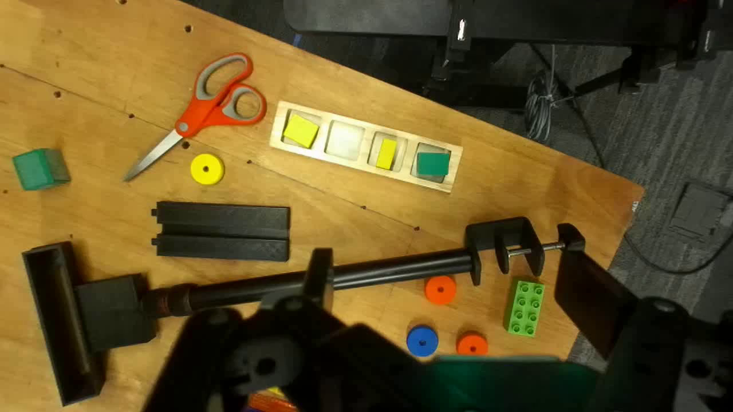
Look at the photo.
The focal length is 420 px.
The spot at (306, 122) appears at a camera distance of 47.5 cm.
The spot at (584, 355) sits 141.4 cm from the camera.
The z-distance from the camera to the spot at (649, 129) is 134.3 cm.
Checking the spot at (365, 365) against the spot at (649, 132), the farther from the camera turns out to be the spot at (649, 132).
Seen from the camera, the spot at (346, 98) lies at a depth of 48.4 cm.
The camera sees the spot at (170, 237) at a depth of 49.2 cm.
